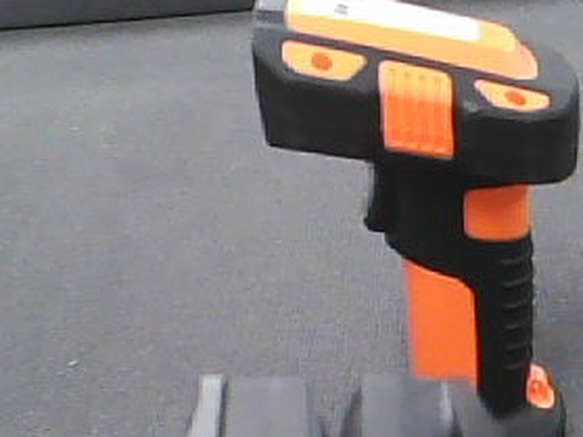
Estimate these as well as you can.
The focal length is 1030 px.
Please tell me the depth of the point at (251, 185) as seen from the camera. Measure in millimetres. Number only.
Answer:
602
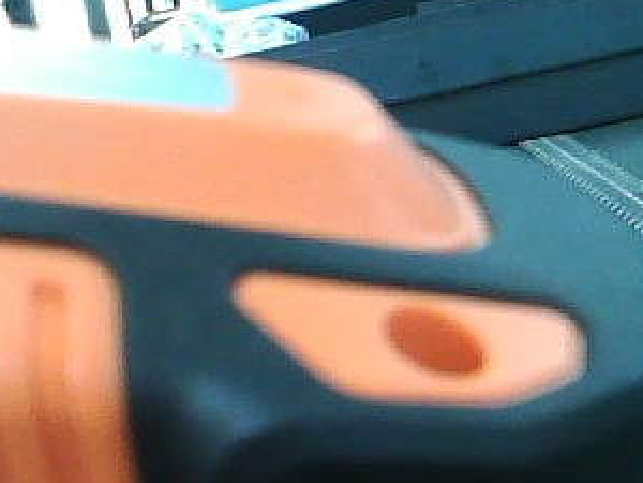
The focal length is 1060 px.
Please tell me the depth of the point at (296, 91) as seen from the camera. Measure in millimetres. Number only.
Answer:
81
